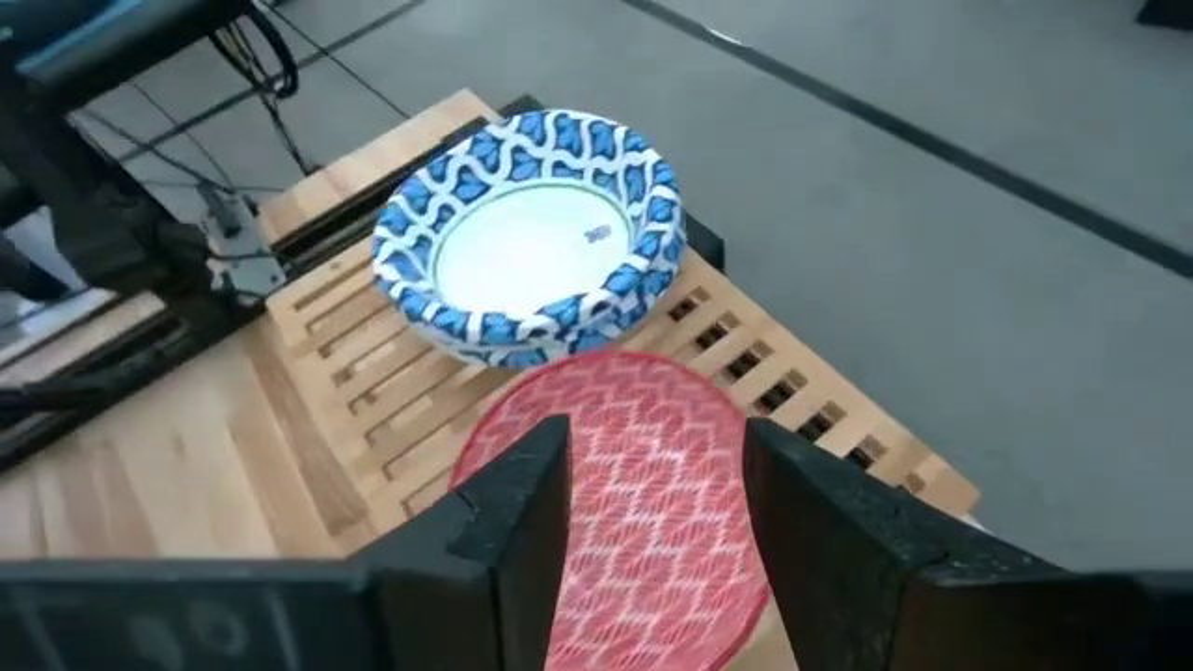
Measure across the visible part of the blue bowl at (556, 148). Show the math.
True span ≈ 17.3 cm
Edge pixels: (410, 320), (665, 161)
Span in pixels = √((665 - 410)² + (320 - 161)²) = 301 px
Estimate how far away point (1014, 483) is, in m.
1.151
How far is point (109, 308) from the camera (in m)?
0.722
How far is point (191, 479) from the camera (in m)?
0.578
